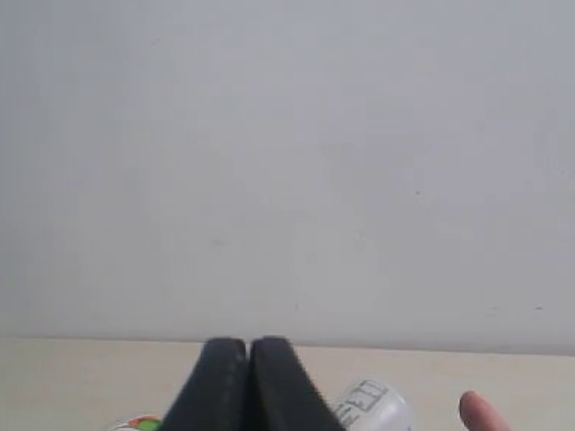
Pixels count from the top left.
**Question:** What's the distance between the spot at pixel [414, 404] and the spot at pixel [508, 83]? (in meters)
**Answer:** Roughly 0.300 meters.

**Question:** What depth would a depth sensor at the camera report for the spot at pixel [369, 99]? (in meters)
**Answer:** Maybe 0.713 meters.

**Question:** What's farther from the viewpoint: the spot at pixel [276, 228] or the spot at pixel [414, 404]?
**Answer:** I think the spot at pixel [276, 228].

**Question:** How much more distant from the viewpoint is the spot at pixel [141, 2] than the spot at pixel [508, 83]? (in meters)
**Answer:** Estimated 0.105 meters.

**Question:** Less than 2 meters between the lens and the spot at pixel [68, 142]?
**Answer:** Yes.

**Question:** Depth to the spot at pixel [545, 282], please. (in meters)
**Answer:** Depth: 0.713 meters.

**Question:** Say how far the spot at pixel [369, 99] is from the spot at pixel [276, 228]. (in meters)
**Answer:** About 0.181 meters, straight-line.

